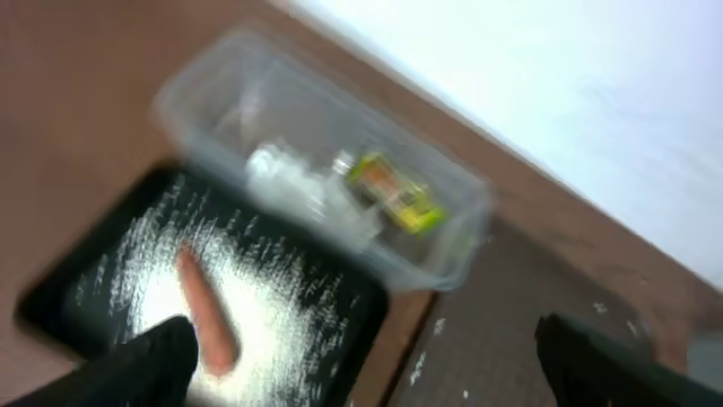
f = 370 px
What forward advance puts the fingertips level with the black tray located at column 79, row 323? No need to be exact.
Around 17 cm.
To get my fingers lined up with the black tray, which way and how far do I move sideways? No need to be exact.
25 cm to the left.
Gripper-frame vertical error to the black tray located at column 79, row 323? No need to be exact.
16 cm down.
